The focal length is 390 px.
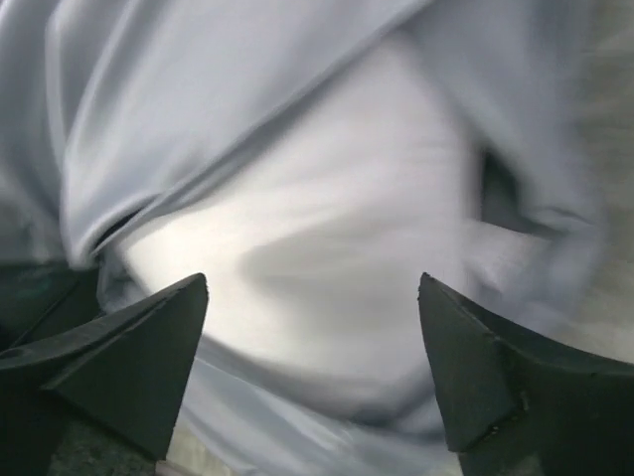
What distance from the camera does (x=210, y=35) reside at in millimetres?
155

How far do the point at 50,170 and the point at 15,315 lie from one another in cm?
8.2

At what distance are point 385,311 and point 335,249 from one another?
0.124 ft

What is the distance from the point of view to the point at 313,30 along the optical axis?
0.15 m

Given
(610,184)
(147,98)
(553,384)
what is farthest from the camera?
(610,184)

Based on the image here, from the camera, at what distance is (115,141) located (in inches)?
7.00

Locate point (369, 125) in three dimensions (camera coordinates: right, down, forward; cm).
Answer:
(2.2, -4.7, 16.2)

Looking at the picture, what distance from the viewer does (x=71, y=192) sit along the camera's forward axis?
0.19 meters

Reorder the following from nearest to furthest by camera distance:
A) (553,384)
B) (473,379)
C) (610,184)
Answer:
(553,384) < (473,379) < (610,184)

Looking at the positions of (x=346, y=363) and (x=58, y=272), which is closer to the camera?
(x=346, y=363)

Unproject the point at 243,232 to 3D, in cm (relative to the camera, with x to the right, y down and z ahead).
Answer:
(-3.3, -0.3, 17.9)

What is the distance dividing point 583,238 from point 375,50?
15.0cm

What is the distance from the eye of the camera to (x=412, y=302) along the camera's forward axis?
0.592ft

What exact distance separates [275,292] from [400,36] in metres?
0.12

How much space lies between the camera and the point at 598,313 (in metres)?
0.20

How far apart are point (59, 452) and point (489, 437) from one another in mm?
86

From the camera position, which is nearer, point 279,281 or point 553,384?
point 553,384

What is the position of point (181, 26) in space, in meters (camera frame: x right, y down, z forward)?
(-0.055, -0.086, 0.158)

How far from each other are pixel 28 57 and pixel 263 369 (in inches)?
7.80

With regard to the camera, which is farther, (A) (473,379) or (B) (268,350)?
(B) (268,350)

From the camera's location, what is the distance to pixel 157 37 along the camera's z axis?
0.532 feet

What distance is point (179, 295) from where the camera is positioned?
123mm

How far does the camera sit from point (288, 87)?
0.499 feet
